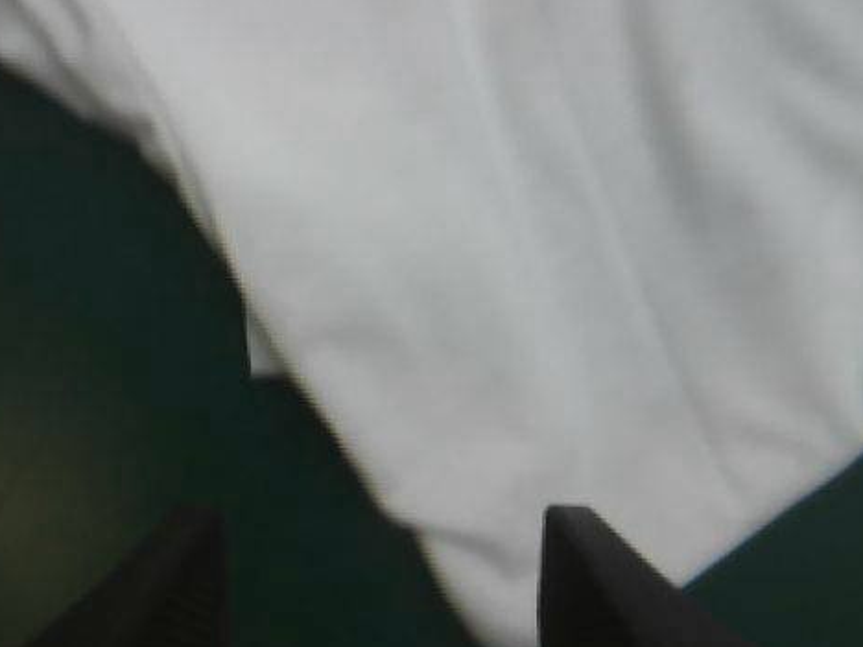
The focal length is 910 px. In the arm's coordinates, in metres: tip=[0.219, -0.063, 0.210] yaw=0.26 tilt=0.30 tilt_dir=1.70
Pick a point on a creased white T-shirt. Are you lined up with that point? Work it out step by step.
Creased white T-shirt: at (591, 218)
Spot straight below the gripper: (366, 419)
Gap right in the picture ≈ 0.063 m
Gap up in the picture ≈ 0.053 m
Picture right, in the arm's axes = (cos(yaw), sin(yaw)) = (cos(0.26), sin(0.26)) = (0.966, 0.257)
Picture up, in the arm's axes = (-sin(yaw), cos(yaw)) = (-0.257, 0.966)
Move = gap right * picture right + gap up * picture up = 0.063 * (0.966, 0.257) + 0.053 * (-0.257, 0.966) = (0.047, 0.067) m
Goal = tip + move = (0.219, -0.063) + (0.047, 0.067) = (0.266, 0.004) m
Length of the move = sqrt(0.047^2 + 0.067^2) = 0.082 m
Lined up (within 0.02 m)? 0.082 >= 0.02, so no
